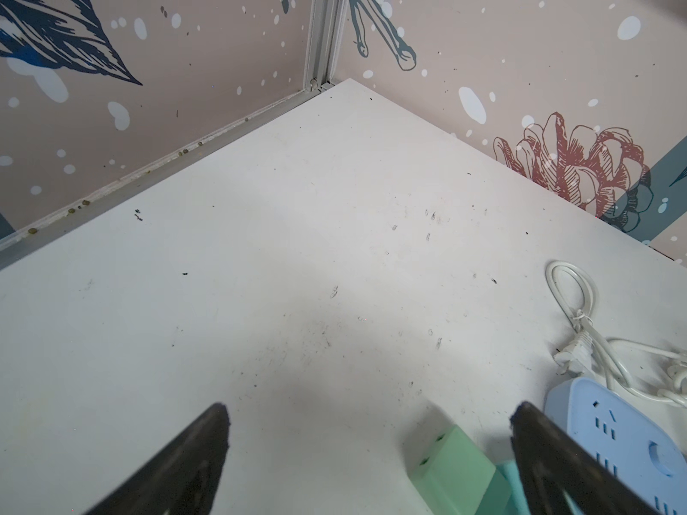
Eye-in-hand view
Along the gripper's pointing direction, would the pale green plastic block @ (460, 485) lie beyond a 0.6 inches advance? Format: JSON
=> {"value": true}
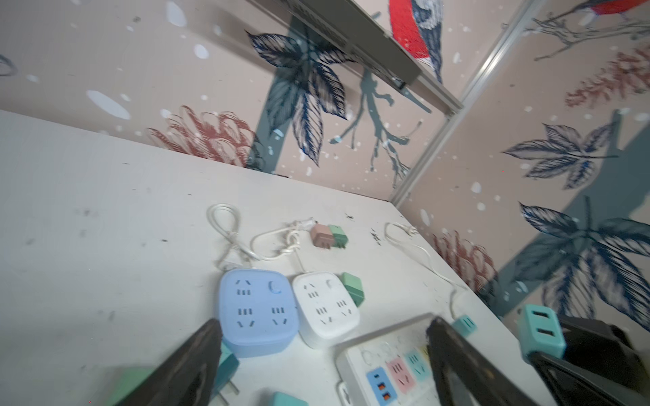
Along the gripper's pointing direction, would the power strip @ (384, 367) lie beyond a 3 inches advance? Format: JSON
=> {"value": true}
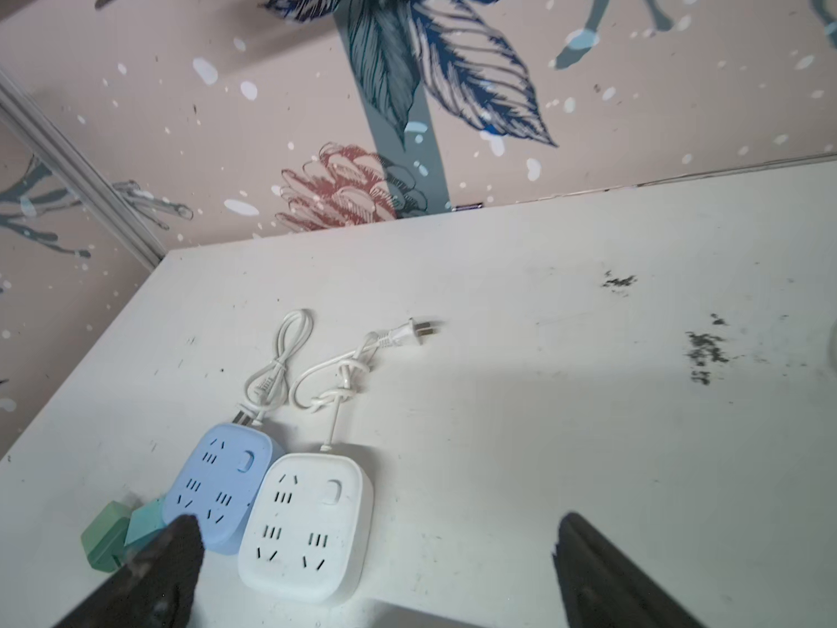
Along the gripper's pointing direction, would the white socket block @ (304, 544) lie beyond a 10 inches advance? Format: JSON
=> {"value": false}
